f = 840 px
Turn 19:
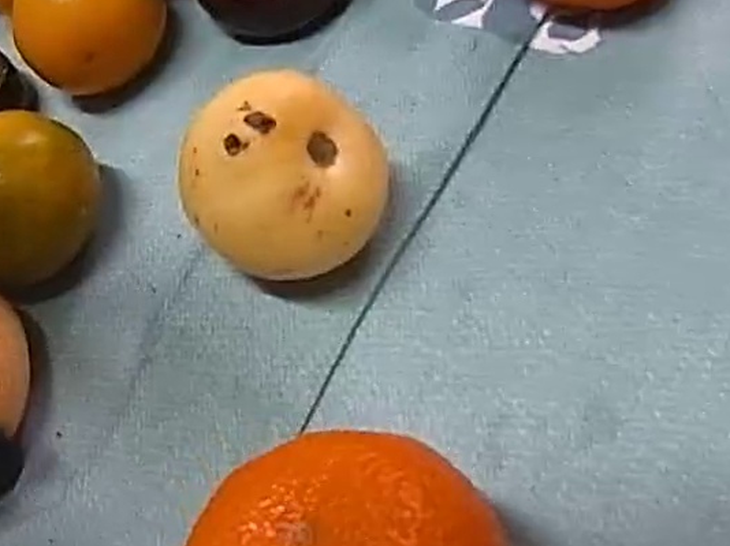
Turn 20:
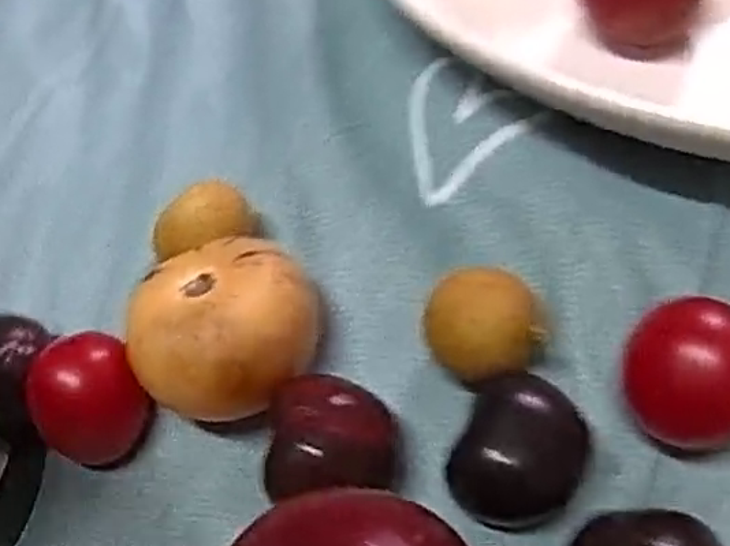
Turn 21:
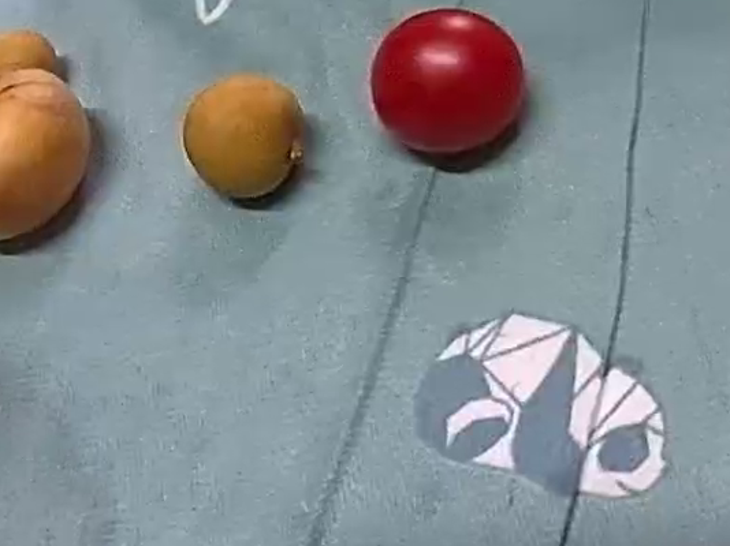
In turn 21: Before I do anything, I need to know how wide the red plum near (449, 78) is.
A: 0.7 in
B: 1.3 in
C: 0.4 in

B

